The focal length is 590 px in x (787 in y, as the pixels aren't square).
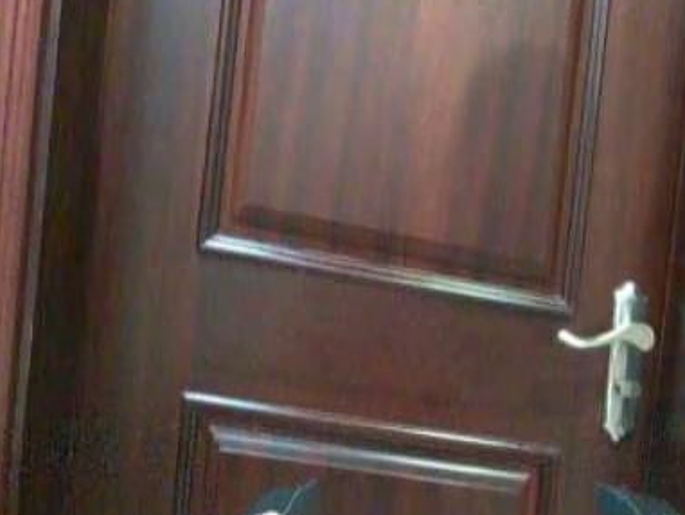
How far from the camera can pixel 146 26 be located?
2.244 feet

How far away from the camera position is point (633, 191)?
2.188ft

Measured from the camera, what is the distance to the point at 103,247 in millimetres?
679

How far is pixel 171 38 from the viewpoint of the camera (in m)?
0.685

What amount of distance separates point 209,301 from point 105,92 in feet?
0.649

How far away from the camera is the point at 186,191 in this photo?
2.234ft

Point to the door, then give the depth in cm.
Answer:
[405, 135], 67.9 cm

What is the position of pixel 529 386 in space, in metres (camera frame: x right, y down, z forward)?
(0.224, 0.114, 0.664)

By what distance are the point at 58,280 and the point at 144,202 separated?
0.107 meters

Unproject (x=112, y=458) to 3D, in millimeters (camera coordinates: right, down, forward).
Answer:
(-248, 166, 674)

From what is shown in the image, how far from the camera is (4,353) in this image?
22.55 inches

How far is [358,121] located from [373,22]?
8.7 cm

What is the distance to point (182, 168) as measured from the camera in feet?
2.237

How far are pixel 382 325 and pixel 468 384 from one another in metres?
0.115

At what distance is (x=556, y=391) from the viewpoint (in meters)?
0.662
